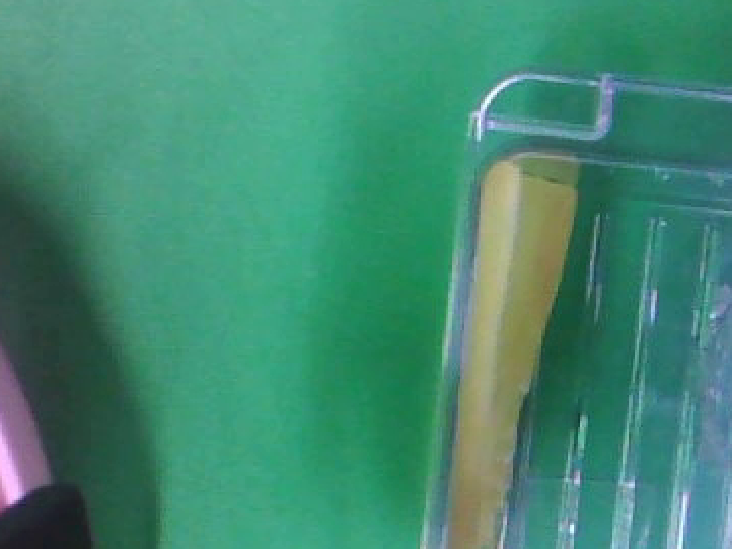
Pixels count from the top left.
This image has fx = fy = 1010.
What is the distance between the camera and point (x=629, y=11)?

Roughly 20.3 centimetres.

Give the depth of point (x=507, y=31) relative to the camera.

Roughly 20.5 centimetres.

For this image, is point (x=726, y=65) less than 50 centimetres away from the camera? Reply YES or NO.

YES.

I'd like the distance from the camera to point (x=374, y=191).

Roughly 20.8 centimetres.

